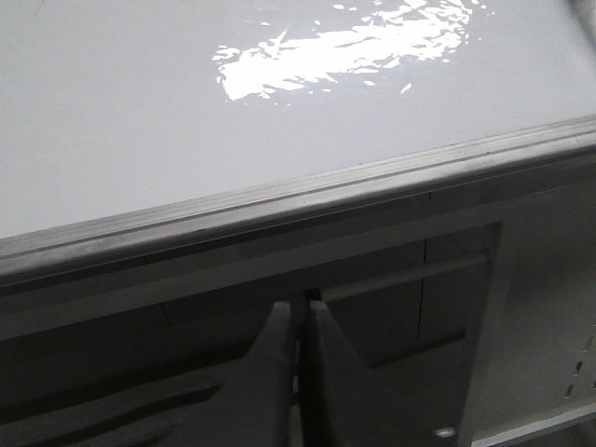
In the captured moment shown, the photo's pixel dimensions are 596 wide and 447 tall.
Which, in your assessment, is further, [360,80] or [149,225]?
[360,80]

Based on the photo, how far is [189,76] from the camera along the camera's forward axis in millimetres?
251

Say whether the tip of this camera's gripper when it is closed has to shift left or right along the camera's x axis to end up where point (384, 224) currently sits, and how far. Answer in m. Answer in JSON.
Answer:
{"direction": "right", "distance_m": 0.053}

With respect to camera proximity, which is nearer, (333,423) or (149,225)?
(333,423)

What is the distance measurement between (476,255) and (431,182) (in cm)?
14.6

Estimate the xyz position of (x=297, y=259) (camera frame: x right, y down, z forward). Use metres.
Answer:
(-0.001, 0.035, 0.293)

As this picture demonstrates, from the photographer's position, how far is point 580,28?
282 millimetres

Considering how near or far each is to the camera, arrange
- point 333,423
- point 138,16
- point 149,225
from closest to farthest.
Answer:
point 333,423
point 149,225
point 138,16

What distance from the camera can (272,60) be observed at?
258mm

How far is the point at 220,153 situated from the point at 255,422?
19.2 centimetres

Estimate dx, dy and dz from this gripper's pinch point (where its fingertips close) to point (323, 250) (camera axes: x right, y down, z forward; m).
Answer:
(0.016, -0.004, 0.177)

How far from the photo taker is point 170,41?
25.4 centimetres

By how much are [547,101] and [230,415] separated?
0.271m

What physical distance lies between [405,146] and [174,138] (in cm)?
12.6

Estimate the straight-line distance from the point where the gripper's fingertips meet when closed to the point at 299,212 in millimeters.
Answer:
126

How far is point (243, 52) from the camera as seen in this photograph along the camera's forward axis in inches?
10.13

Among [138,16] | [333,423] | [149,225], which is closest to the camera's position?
[333,423]

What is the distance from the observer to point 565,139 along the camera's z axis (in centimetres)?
26.1

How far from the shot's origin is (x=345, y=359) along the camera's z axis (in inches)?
3.35

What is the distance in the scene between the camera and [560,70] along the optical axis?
27.5cm

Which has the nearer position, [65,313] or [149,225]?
[149,225]

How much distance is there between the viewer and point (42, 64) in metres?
0.244

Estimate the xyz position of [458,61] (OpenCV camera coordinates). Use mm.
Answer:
(93, -83, 270)

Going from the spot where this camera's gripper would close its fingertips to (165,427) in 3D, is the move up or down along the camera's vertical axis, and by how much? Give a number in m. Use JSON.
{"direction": "down", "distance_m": 0.151}

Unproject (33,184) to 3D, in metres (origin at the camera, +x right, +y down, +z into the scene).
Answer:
(-0.132, -0.010, 0.231)

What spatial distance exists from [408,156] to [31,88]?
0.203 meters

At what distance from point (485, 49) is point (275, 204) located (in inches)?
6.16
